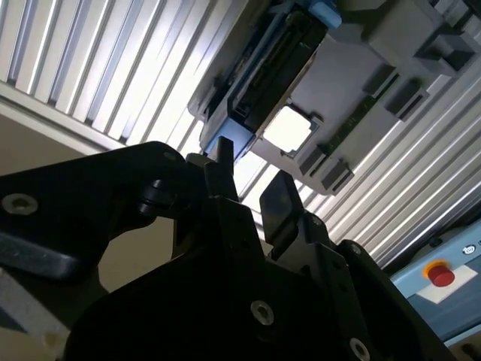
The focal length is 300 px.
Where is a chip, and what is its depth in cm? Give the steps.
Location: (288, 128)
Opposite edges: (277, 147), (299, 114)
Span in the image = √((299 − 277)² + (147 − 114)²) = 40 px
Actual span ≈ 4.2 cm
Distance = focal length × actual span / span in the image = 300 × 4.2 / 40 = 31.5 cm
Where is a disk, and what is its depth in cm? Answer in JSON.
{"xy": [267, 71], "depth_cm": 16.4}
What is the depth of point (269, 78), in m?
0.165
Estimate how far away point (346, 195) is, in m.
0.389
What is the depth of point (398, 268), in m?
0.462
